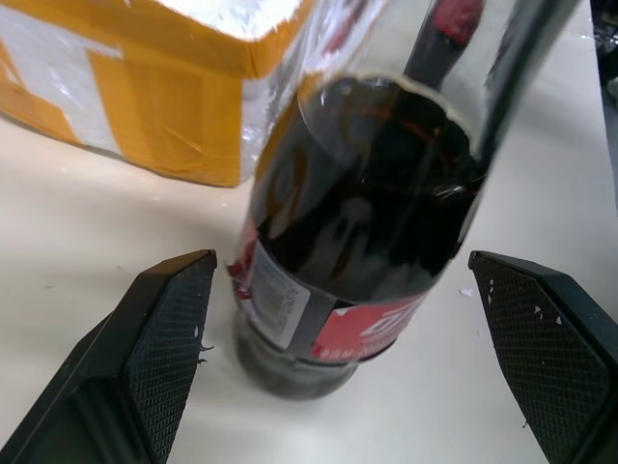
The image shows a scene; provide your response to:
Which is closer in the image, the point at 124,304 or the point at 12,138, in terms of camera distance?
the point at 124,304

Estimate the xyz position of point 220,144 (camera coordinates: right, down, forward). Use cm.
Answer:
(-4.1, -4.1, 17.5)

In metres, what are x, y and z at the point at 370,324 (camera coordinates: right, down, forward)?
(0.015, 0.023, 0.096)

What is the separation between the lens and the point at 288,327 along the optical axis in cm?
10.0

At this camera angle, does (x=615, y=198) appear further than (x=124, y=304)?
Yes

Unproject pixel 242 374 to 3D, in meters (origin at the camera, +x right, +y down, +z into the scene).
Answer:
(-0.027, 0.057, 0.153)

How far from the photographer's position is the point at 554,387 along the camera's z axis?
0.226ft

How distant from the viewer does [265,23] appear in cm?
13.3

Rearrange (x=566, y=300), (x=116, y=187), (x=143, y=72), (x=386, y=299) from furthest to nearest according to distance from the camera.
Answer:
(x=116, y=187) > (x=143, y=72) > (x=386, y=299) > (x=566, y=300)

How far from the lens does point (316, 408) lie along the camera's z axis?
15.1 cm

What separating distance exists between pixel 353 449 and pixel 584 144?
28.0 cm

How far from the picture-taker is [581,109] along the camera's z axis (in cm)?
30.9

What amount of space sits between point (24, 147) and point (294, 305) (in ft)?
0.612

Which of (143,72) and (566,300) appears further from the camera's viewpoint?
(143,72)

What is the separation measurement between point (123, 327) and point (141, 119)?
0.429 ft

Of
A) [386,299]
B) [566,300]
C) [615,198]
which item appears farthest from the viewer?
[615,198]

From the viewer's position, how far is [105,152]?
20.1 centimetres

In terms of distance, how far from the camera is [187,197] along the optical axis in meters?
0.196

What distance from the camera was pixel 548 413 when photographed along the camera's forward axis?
0.070m

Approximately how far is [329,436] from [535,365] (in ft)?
0.318

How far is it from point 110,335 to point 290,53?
0.135m

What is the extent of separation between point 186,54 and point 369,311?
11.0 cm

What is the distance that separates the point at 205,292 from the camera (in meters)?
0.094
